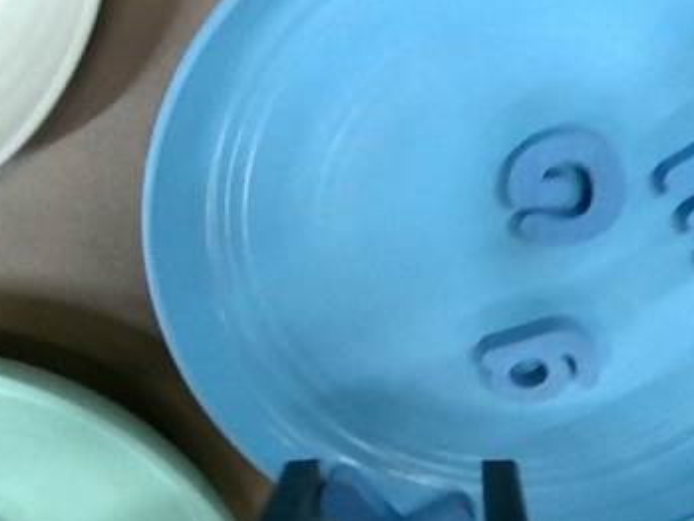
[request] Depth estimate for point (380, 402), please. Answer in cm. Round it. Tell me briefly.
[reply] 24 cm or so.
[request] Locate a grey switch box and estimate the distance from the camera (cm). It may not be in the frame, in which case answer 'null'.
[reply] null
[request] Do you see a blue plate anywhere? Write 1 for yes and 0 for no.
[reply] 1
[request] What is the distance between the camera and point (116, 315) (cm)? Round it. Tell me briefly.
[reply] 25 cm from the camera.
